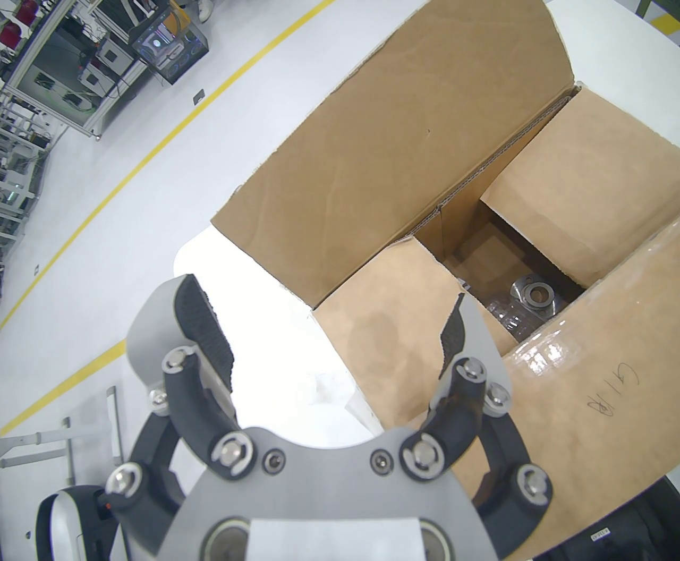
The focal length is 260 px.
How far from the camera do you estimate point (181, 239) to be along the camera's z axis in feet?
5.108

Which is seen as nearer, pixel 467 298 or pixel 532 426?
pixel 467 298

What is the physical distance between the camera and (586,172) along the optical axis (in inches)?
7.34

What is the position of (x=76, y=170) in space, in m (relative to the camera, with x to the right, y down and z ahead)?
(-2.831, -1.247, 2.616)

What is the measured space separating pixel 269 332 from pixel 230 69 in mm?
2213

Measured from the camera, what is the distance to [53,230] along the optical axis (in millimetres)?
2541

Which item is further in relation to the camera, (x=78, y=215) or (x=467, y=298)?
(x=78, y=215)

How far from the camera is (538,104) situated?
0.632 feet

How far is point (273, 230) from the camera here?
0.690 ft

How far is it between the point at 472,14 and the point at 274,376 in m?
0.486

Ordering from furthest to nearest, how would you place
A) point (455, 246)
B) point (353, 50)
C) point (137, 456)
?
1. point (353, 50)
2. point (455, 246)
3. point (137, 456)

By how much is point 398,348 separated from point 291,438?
0.984 feet

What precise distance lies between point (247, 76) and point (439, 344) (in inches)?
85.62

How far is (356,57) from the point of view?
1.314 meters

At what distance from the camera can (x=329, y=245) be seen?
22.3 cm

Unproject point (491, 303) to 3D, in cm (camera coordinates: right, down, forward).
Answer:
(20.2, 2.6, 31.4)

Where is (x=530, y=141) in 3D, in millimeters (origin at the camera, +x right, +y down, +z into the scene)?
(177, -125, 213)

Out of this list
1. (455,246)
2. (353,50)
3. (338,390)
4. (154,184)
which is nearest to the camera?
(455,246)

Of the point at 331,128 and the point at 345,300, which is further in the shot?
the point at 345,300

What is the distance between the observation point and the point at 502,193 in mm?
230

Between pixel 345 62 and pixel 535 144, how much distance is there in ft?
5.159

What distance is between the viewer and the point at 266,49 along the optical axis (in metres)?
1.657

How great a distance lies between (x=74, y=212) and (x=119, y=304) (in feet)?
5.102
